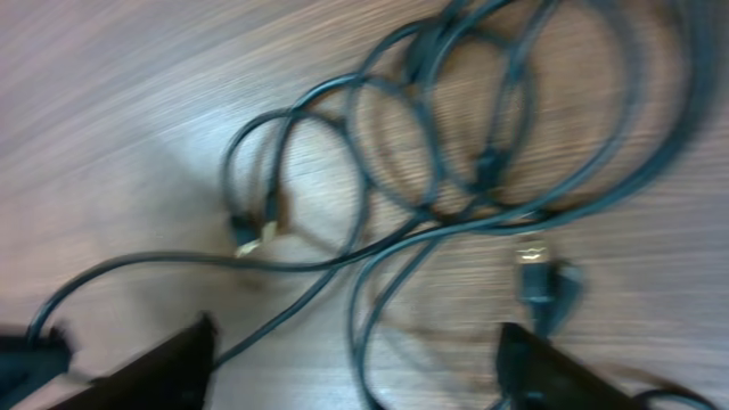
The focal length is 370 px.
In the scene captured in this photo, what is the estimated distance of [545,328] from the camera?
7.74 inches

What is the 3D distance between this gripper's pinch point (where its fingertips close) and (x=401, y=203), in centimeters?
13.2

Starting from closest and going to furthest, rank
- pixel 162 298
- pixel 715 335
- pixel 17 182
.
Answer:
pixel 715 335
pixel 162 298
pixel 17 182

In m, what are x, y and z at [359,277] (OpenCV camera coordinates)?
(-0.001, 0.047, 0.236)

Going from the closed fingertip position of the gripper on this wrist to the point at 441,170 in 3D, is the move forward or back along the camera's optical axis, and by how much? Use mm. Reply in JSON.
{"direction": "forward", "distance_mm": 114}

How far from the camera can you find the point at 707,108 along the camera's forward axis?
0.533 ft

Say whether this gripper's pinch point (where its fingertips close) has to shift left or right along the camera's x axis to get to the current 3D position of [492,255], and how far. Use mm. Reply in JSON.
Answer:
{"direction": "right", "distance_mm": 73}

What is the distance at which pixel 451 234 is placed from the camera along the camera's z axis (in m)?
0.208

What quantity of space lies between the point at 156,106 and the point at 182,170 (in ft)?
0.177

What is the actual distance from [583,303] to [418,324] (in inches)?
3.56

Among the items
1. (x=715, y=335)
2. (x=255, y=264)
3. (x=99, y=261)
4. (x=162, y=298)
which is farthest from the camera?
(x=99, y=261)

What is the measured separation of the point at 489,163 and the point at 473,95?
0.124 ft

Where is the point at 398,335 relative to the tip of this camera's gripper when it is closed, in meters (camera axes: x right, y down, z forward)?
(0.024, 0.047, 0.136)

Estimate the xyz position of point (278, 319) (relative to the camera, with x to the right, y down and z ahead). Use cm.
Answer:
(-5.7, 8.0, 25.6)

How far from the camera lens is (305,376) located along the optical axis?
10.27 inches

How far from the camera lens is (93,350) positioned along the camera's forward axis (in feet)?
1.145

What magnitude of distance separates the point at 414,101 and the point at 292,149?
85 millimetres

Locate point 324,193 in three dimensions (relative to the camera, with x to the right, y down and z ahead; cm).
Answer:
(-2.3, -0.7, 23.8)

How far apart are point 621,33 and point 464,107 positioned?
0.077 meters

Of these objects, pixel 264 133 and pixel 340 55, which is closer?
pixel 340 55

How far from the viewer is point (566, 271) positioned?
19.2 cm

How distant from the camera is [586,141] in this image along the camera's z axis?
0.181m

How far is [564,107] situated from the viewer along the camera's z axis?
183mm

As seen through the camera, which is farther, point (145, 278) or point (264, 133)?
point (145, 278)

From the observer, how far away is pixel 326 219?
240mm

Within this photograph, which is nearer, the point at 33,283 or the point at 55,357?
the point at 55,357

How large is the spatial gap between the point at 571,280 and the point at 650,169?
0.215ft
